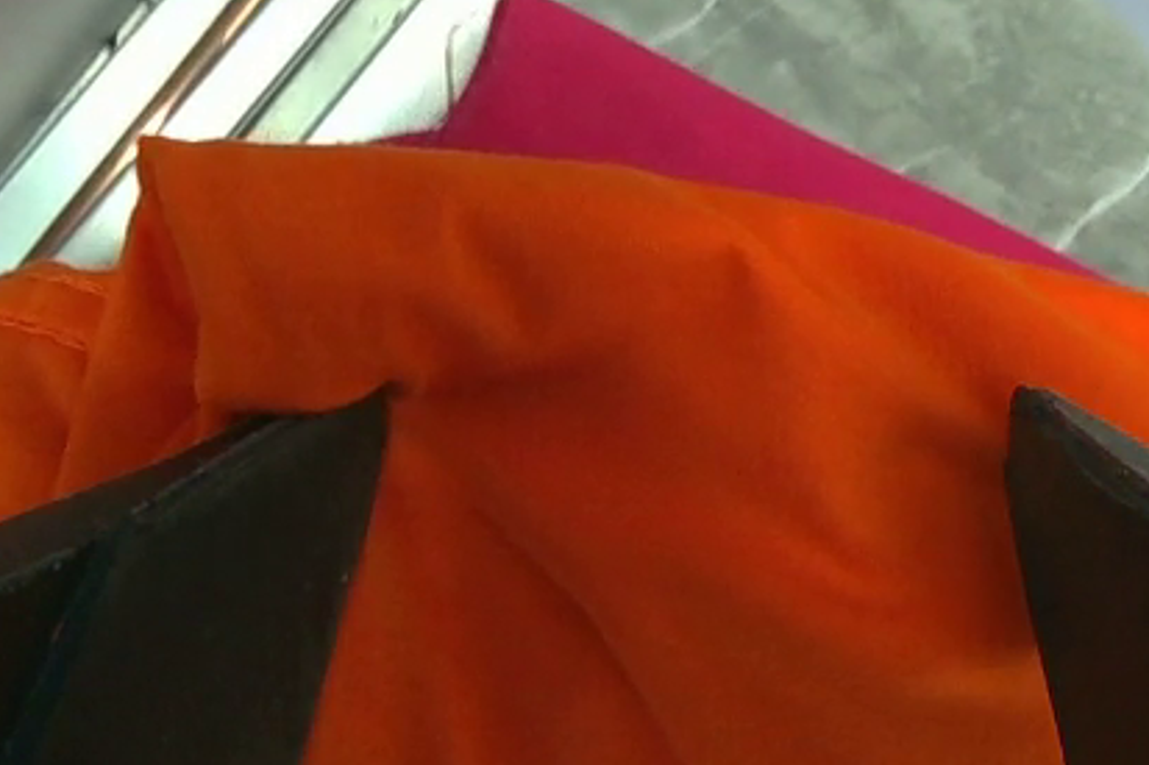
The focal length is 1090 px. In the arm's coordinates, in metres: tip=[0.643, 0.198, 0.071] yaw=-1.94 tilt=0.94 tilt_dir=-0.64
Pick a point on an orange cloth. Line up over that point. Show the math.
Orange cloth: pixel (685, 671)
Spot straight below the gripper: (689, 406)
Offset right in the image ≈ -0.004 m
Offset up in the image ≈ -0.032 m
Image right, in the arm's axes = (cos(yaw), sin(yaw)) = (cos(-1.94), sin(-1.94)) = (-0.361, -0.933)
Image up, in the arm's axes = (-sin(yaw), cos(yaw)) = (0.933, -0.361)
Move = offset right × image right + offset up × image up = -0.004 × (-0.361, -0.933) + (-0.032) × (0.933, -0.361) = (-0.028, 0.015) m
Target = tip + move = (0.643, 0.198) + (-0.028, 0.015) = (0.615, 0.213) m
Distance to move = √((-0.028)² + 0.015²) = 0.032 m
Lined up to begin with (within 0.02 m)? 0.032 ≥ 0.02, so no
